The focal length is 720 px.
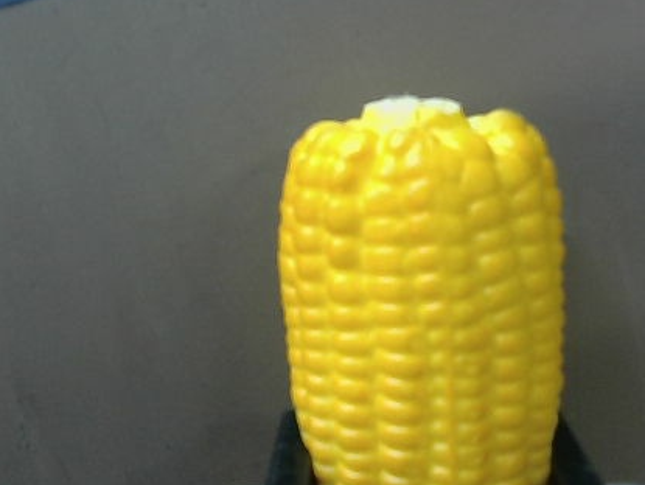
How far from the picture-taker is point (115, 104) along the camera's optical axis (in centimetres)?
15.2

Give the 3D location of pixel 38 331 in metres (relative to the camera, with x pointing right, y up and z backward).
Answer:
(-0.061, -0.019, -0.161)

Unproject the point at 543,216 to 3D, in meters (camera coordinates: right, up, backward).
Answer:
(0.036, 0.004, -0.117)

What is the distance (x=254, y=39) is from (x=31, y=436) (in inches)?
3.93

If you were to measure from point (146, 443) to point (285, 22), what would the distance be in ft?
0.319

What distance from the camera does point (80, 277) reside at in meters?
0.159

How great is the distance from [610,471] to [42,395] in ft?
0.424

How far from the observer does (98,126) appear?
0.153m

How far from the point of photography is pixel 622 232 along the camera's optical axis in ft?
0.513

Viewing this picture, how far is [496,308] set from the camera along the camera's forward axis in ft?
0.381

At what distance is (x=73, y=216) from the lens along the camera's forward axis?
15.6 cm

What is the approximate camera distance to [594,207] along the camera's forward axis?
0.155 m

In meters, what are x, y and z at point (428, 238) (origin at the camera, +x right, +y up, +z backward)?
(0.017, 0.001, -0.112)

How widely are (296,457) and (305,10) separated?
8.9 centimetres

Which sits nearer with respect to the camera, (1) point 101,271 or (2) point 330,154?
(2) point 330,154

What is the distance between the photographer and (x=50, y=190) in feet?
0.509

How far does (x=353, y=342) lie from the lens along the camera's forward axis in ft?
0.395

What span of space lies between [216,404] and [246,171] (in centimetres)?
5.3

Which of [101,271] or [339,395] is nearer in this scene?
[339,395]
